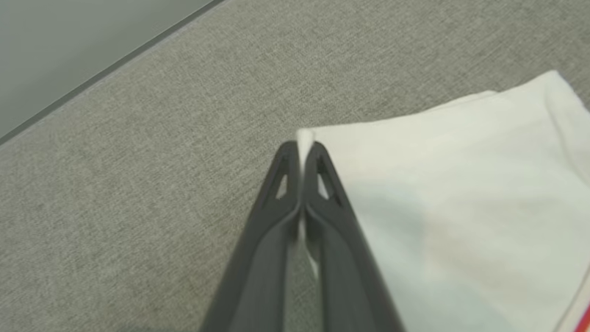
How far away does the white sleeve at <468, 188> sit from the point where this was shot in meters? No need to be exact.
0.14
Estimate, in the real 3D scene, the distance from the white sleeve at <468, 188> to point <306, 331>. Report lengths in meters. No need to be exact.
0.08
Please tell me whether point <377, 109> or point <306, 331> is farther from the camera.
point <377, 109>
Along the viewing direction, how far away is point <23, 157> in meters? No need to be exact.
0.18
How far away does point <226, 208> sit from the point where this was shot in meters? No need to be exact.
0.15
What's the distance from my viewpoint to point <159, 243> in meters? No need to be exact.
0.15
